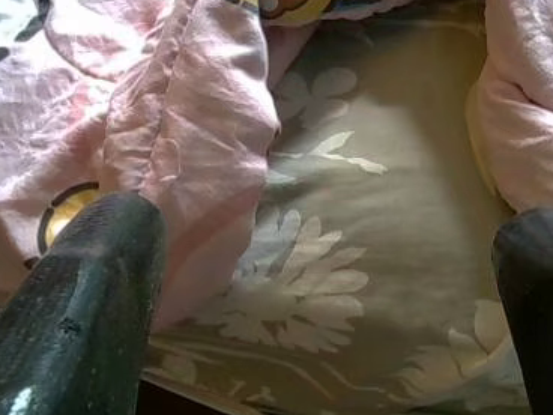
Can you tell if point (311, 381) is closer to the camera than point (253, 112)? no
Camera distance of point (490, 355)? 28.5 centimetres
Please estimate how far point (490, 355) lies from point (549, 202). 8.1 centimetres
